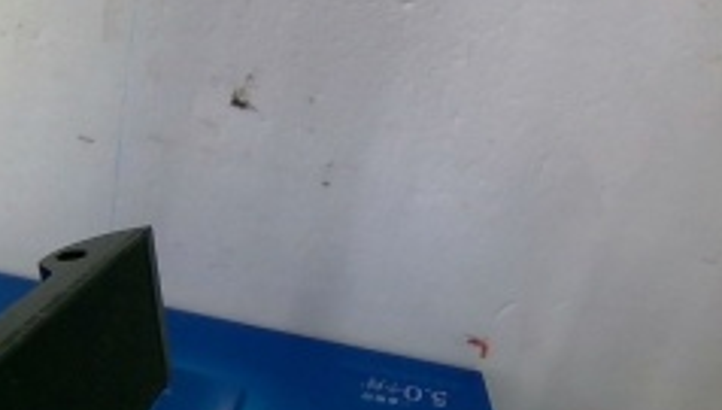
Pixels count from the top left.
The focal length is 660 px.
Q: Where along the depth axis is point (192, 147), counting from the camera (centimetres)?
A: 24.9 centimetres
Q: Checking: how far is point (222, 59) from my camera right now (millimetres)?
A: 240 millimetres
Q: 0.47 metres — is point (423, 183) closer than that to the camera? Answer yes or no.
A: yes
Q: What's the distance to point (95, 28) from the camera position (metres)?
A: 0.238 metres
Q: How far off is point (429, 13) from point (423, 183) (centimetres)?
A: 6.2 centimetres
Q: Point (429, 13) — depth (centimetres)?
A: 23.5 centimetres
